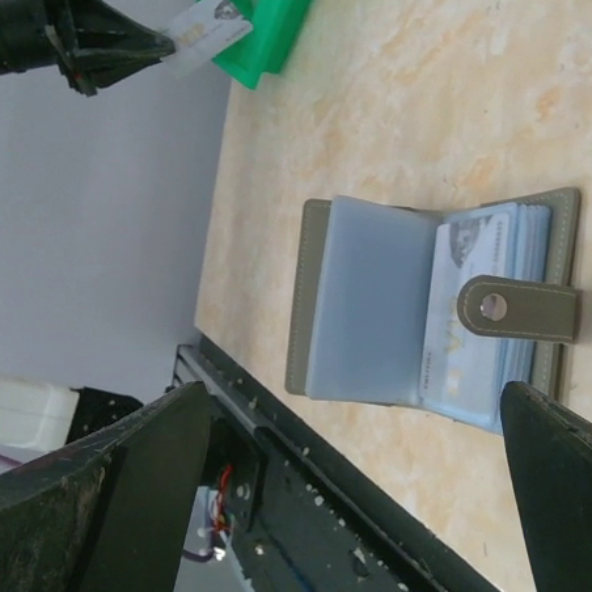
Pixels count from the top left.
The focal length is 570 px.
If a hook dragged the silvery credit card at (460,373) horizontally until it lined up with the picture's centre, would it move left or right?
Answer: left
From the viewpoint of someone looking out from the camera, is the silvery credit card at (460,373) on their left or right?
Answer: right
